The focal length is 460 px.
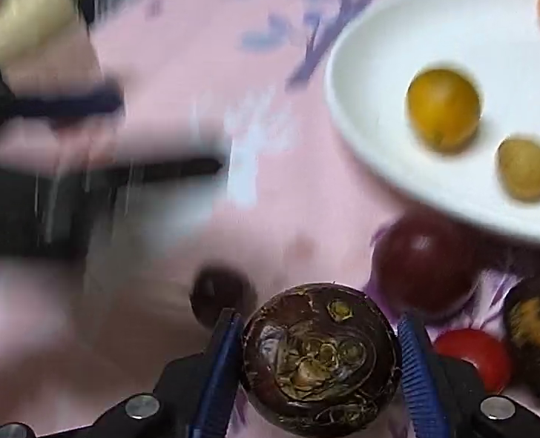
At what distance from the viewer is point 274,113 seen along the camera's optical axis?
28.6 centimetres

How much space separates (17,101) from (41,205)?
0.11m

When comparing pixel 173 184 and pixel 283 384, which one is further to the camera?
pixel 173 184

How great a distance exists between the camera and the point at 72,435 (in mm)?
78

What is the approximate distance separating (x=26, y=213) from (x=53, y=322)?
0.15m

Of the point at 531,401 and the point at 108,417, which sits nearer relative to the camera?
the point at 108,417

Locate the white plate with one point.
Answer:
[363,115]

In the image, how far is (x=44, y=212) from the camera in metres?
0.10

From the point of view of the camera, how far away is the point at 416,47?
0.28 metres

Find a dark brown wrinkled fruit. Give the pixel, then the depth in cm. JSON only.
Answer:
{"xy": [320, 360], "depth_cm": 10.6}

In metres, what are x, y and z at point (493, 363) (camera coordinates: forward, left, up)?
(0.125, -0.069, -0.046)

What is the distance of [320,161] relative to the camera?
24.1cm

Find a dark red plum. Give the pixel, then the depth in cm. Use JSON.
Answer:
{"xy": [423, 260], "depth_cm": 15.0}

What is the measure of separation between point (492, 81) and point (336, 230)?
0.455 feet

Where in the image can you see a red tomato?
(475, 354)

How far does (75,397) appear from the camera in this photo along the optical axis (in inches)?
7.42

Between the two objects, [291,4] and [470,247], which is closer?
[470,247]

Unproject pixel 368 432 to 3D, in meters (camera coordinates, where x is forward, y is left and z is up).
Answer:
(0.147, -0.033, -0.076)

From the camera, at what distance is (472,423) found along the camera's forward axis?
0.240 feet

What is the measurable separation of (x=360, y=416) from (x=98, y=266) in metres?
0.18

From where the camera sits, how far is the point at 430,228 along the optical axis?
153 millimetres
